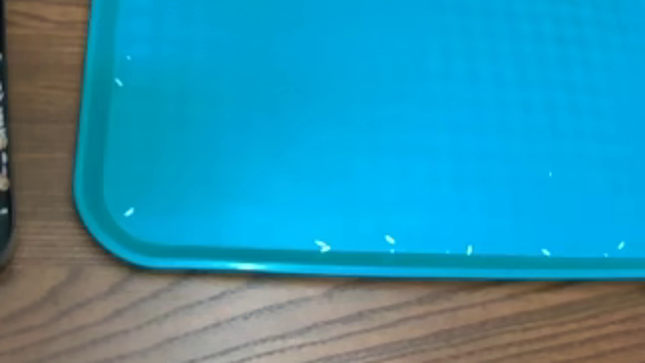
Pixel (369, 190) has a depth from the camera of 38.6 cm.
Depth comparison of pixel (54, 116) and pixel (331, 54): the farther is pixel (331, 54).
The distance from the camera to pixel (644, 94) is 46.1 cm.
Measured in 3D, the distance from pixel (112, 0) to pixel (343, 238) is 19.7 cm.
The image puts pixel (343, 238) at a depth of 37.2 cm.
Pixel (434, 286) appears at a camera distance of 37.8 cm.
